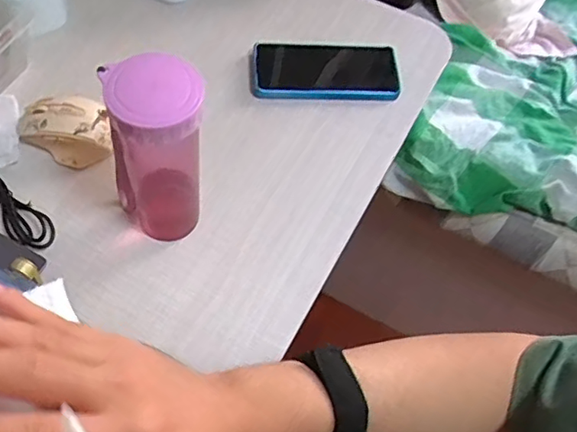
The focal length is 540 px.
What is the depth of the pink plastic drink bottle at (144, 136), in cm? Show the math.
Edge pixels: (144, 53), (177, 241)
Real size parallel to the image plane ≈ 16.3 cm
Size in pixels = √((177 - 144)² + (241 - 53)²) = 191 px
Depth = focal length × real size / size in pixels = 540 × 16.3 / 191 = 46.1 cm
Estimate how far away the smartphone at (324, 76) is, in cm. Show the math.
Edge pixels: (250, 71), (399, 74)
Real size parallel to the image plane ≈ 17.2 cm
Size in pixels = √((399 - 250)² + (74 - 71)²) = 149 px
Depth = focal length × real size / size in pixels = 540 × 17.2 / 149 = 62.3 cm
